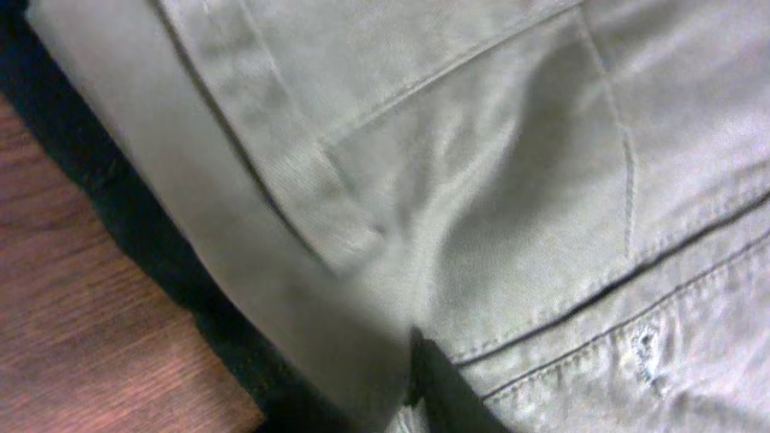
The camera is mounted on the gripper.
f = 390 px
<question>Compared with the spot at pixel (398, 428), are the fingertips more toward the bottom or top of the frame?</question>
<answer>Top</answer>
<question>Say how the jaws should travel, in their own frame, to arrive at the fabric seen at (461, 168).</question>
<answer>Right by 2.6 centimetres; up by 3.2 centimetres; forward by 5.0 centimetres</answer>
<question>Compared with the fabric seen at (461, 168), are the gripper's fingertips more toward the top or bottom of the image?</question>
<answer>Bottom</answer>
